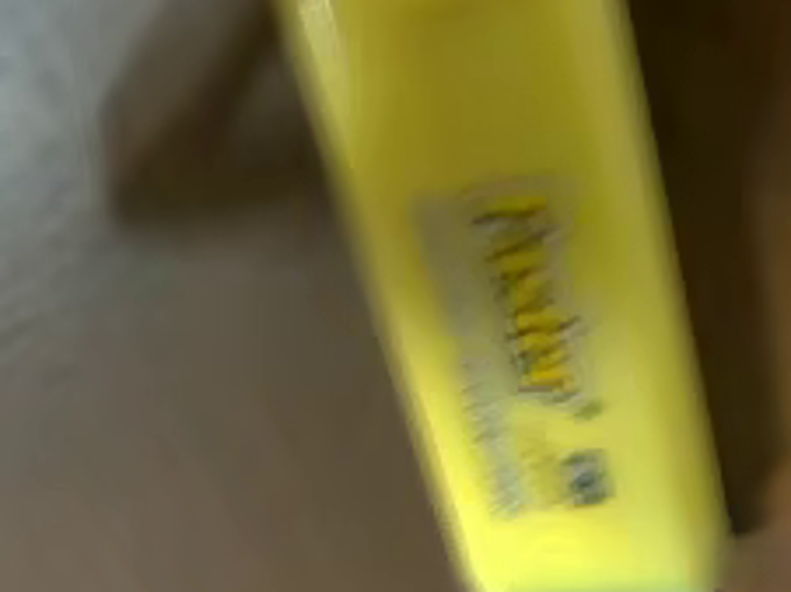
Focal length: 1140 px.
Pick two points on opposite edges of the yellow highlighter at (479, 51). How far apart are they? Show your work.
True size ~ 2.5 cm
Opposite edges: (307, 95), (623, 16)
Size in the image = sqrt((623 - 307)**2 + (95 - 16)**2) = 326 px
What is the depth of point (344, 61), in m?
0.09
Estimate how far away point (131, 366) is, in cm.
12.5
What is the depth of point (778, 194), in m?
0.10
